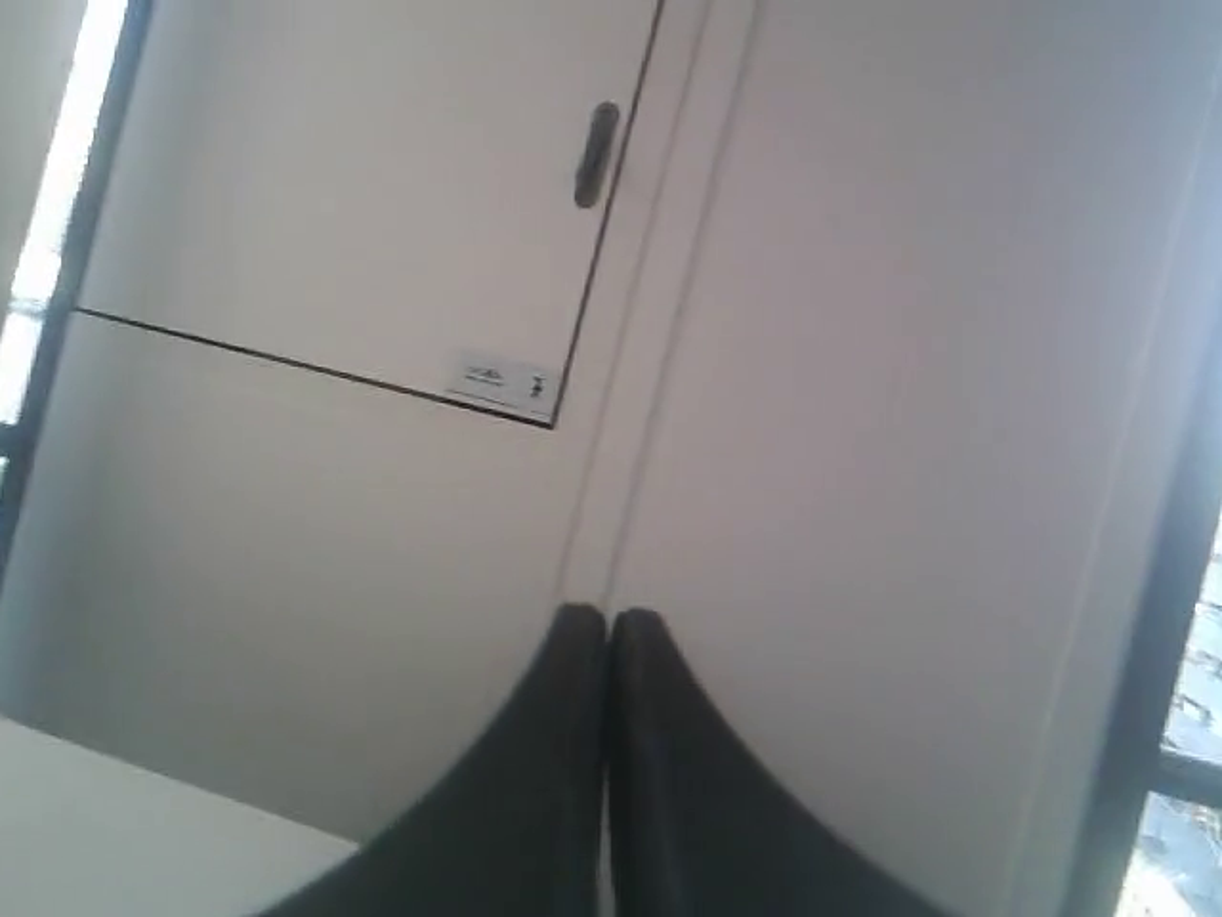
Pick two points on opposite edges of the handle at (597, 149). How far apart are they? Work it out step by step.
True size ≈ 11.0 cm
Endpoints: (581, 207), (611, 101)
Apparent size = √((611 - 581)² + (207 - 101)²) = 110 px
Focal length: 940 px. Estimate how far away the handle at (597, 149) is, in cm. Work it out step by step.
Depth = focal length × true size / apparent size = 940 × 11.0 / 110 = 94.0 cm
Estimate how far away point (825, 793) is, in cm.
91.7
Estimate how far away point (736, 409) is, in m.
0.939
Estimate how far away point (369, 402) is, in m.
1.079
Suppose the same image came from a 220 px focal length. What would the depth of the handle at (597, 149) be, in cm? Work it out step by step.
Depth = focal length × true size / apparent size = 220 × 11.0 / 110 = 22.0 cm
